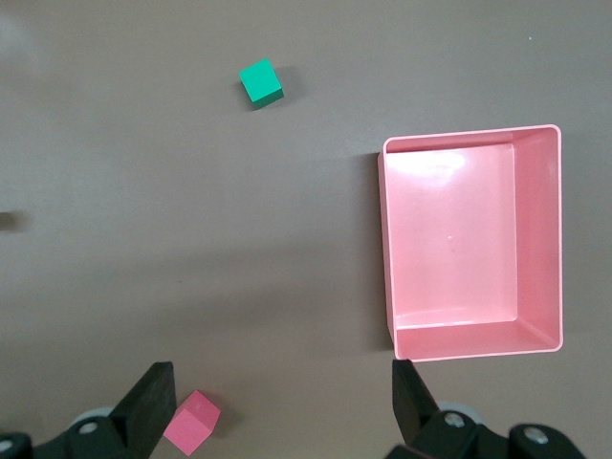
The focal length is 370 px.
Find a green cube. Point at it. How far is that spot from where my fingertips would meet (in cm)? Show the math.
Where the fingertips would meet: at (284, 365), depth ~ 16.4 cm
Green cube: at (260, 82), depth ~ 54.8 cm
Forward = object depth - fingertip depth = 54.8 - 16.4 = 38.4 cm
Right of the fingertips ~ -6.0 cm
Down from the fingertips ~ -28.0 cm
Total distance = sqrt(forward**2 + right**2 + down**2) = sqrt(38.4**2 + (-6.0)**2 + (-28.0)**2) = 47.9 cm
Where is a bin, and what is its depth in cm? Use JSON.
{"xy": [459, 239], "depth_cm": 61.4}
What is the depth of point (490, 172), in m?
0.60
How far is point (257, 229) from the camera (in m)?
0.62
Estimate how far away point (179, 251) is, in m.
0.62
